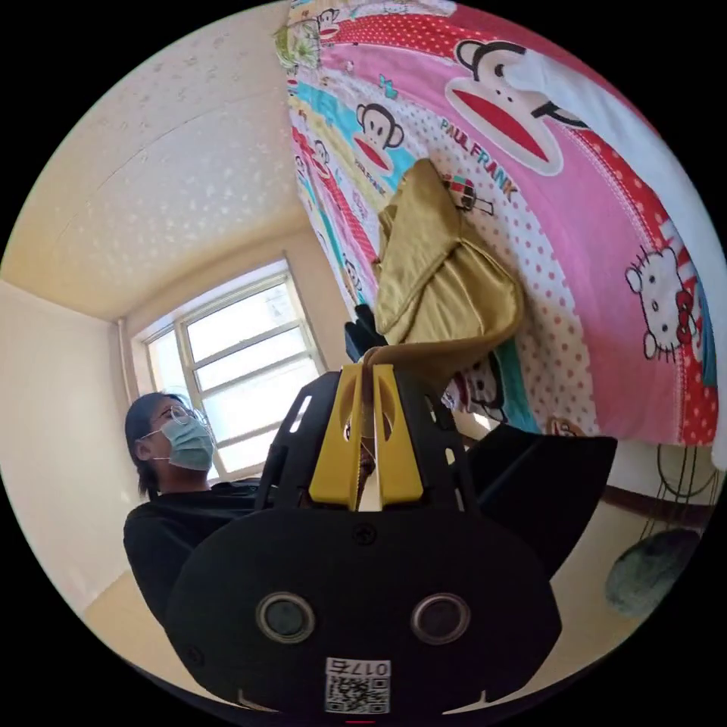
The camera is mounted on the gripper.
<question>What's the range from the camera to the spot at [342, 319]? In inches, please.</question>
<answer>62.5</answer>
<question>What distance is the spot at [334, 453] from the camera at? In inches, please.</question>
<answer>2.8</answer>
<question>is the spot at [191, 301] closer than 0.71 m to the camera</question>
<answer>No</answer>
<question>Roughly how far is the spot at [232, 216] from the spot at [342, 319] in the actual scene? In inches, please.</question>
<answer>46.4</answer>
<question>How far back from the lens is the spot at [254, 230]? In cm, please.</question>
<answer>137.6</answer>
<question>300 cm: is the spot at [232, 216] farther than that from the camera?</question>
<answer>No</answer>
